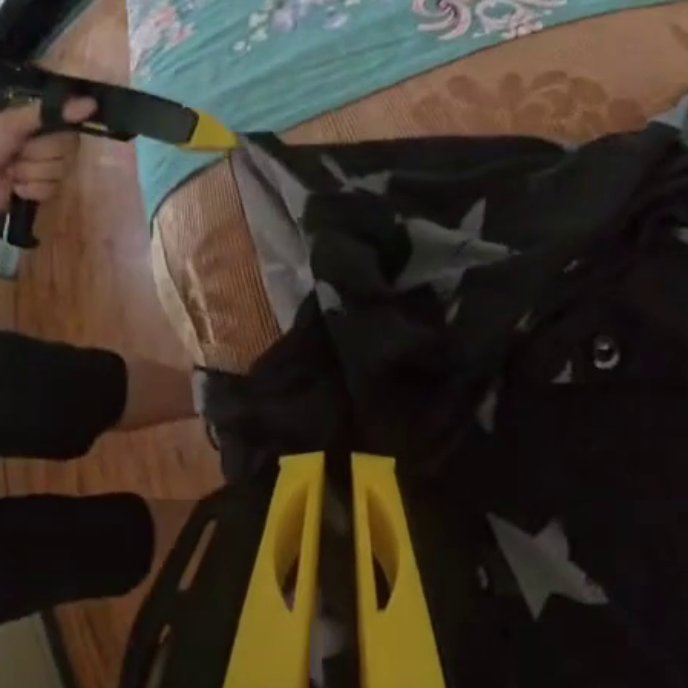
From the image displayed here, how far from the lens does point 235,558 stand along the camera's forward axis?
0.250ft

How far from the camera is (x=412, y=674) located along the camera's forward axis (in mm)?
54

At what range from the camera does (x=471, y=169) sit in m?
0.245

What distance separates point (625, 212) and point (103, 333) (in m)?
1.500

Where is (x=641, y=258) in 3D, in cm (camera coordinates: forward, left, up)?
(20.8, -16.1, 5.6)

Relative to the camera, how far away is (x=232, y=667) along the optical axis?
0.054 metres

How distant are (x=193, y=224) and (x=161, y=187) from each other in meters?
0.070

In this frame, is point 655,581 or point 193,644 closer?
point 193,644

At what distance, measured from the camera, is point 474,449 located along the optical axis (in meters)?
0.215

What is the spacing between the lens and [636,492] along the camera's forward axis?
0.182 meters

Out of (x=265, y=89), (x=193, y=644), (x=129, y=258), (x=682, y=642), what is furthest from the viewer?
(x=129, y=258)

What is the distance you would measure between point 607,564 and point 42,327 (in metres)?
1.962

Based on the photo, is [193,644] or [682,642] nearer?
[193,644]

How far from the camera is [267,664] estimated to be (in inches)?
2.15

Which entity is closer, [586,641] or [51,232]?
[586,641]

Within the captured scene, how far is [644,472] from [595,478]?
0.089 ft

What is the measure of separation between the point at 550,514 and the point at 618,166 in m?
0.191

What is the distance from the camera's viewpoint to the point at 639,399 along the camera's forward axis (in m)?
0.194

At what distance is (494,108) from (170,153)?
26.1cm

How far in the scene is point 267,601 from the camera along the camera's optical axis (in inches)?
2.61

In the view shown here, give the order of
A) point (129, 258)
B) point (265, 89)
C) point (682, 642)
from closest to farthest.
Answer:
point (682, 642) < point (265, 89) < point (129, 258)

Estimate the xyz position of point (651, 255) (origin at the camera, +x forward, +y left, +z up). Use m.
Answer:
(0.207, -0.167, 0.059)

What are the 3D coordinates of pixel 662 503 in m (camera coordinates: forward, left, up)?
(0.175, -0.166, -0.069)
